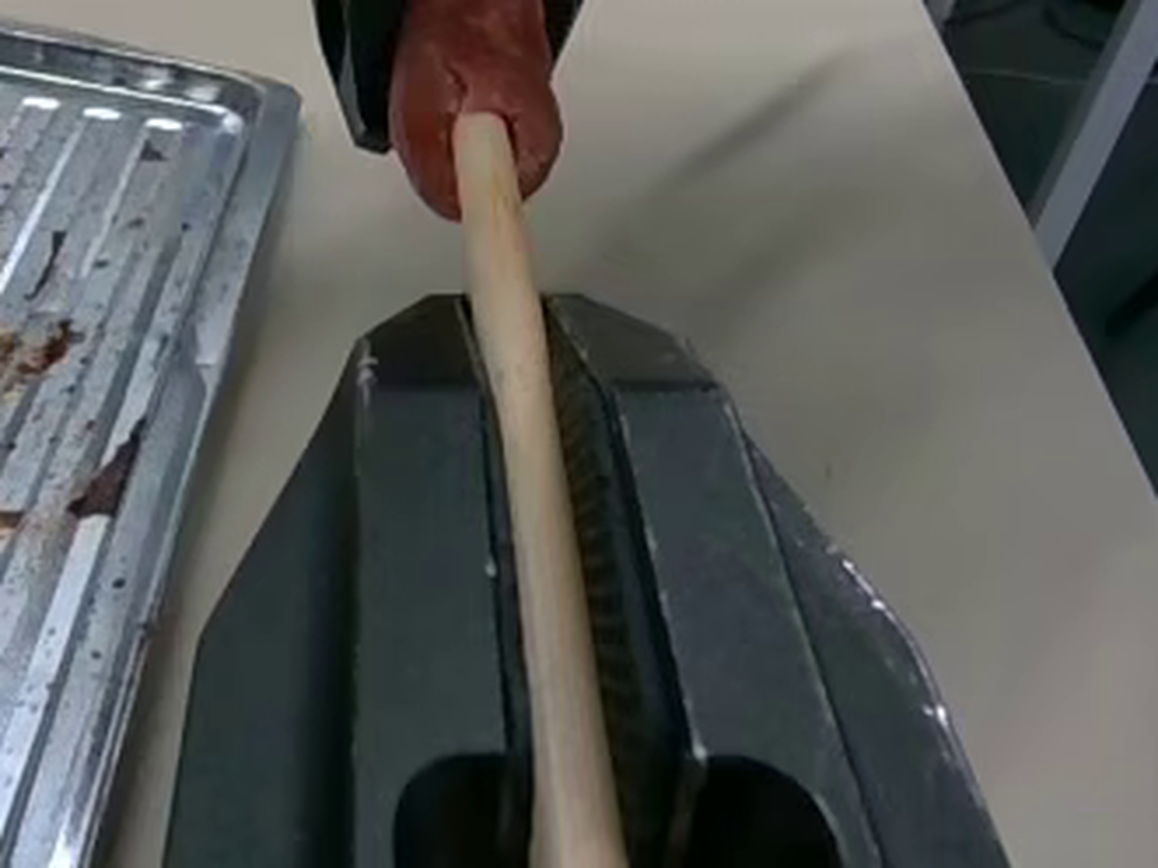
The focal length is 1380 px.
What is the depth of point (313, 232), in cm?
25.4
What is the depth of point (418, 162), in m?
0.143
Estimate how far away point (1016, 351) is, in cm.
25.1
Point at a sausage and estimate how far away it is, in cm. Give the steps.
Pixel: (470, 40)
Edge pixels: (399, 48), (545, 27)
Span in the image = √((545 - 399)² + (48 - 27)²) = 148 px
Actual span ≈ 1.6 cm
Depth = focal length × actual span / span in the image = 1380 × 1.6 / 148 = 14.9 cm
